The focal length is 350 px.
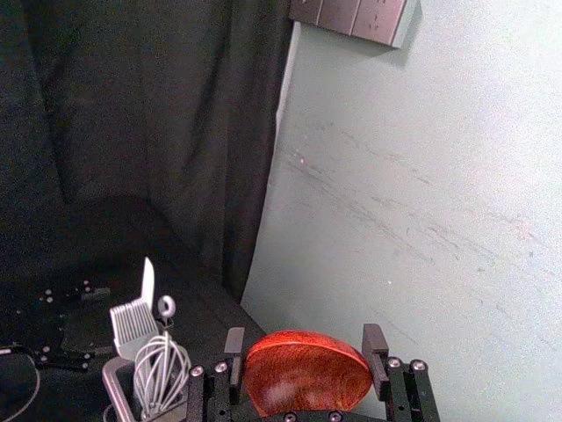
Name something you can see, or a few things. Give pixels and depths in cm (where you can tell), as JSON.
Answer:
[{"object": "dark curtain", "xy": [168, 115], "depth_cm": 79.3}, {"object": "spoon bowl", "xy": [303, 374]}]

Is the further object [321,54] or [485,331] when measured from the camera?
[321,54]

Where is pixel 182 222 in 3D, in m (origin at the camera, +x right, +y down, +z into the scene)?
(-0.274, 0.031, 0.965)

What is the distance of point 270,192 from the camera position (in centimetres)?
96.5

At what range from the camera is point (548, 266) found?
533mm

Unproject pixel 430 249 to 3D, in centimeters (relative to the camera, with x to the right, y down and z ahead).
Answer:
(29.0, 7.2, 66.4)

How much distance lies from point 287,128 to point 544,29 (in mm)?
526

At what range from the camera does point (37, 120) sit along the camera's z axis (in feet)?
2.162

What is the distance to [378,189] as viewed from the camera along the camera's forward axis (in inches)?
28.32

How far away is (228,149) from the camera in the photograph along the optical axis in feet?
2.948

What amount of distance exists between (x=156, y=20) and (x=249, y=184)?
0.420m

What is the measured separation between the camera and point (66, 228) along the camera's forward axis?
0.732 meters

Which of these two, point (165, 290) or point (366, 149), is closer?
point (165, 290)

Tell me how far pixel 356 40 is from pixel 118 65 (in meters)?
0.477

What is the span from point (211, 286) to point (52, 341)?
31.7cm

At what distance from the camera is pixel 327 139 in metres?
0.786

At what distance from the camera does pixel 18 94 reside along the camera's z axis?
2.031 feet

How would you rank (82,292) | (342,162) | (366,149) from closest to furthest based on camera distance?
(82,292), (366,149), (342,162)
